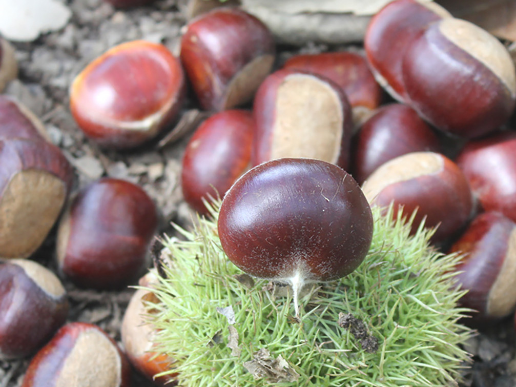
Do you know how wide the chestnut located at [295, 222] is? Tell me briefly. That'd be about 3 centimeters.
